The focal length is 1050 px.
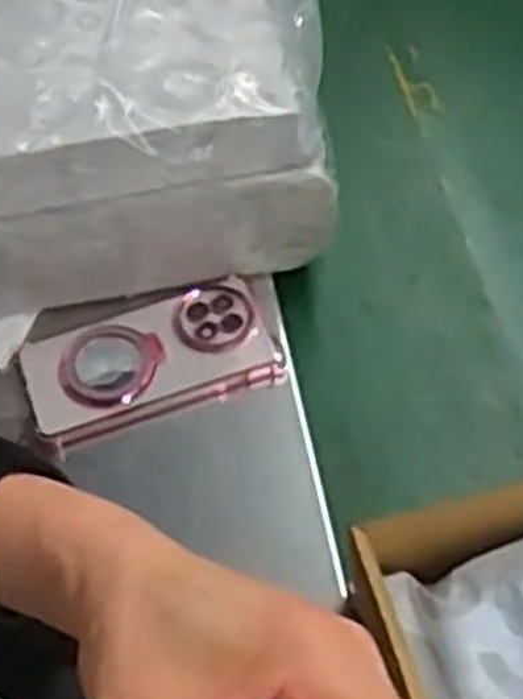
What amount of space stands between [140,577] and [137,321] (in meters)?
0.384

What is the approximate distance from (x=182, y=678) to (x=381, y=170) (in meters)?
0.579

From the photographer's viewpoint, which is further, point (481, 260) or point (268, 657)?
point (481, 260)

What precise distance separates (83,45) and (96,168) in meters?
0.103

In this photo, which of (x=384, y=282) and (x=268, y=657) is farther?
(x=384, y=282)

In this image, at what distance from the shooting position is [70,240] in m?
0.646

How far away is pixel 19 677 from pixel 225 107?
36.1 cm

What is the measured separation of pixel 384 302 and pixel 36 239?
24.0 cm

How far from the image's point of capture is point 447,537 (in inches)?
21.01

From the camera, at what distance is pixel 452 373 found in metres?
0.688

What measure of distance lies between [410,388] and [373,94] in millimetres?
281

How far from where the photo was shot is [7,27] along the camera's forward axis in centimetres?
62.9

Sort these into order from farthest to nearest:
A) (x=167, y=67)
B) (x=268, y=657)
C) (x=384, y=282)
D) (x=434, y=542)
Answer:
1. (x=384, y=282)
2. (x=167, y=67)
3. (x=434, y=542)
4. (x=268, y=657)

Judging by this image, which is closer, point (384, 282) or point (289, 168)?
point (289, 168)

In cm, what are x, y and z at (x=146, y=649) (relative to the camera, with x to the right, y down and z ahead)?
(-3.0, 7.7, 27.7)

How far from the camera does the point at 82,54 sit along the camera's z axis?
25.85 inches

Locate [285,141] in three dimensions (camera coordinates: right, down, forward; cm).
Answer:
(1.4, -12.6, 62.9)

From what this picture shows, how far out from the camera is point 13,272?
650mm

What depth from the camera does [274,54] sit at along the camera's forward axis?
2.084 ft

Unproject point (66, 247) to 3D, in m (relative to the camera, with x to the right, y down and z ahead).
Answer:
(-0.123, -0.064, 0.649)

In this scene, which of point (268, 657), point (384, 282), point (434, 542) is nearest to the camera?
point (268, 657)

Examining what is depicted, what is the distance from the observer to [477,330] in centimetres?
70.7

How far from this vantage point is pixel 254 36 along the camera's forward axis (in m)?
0.647
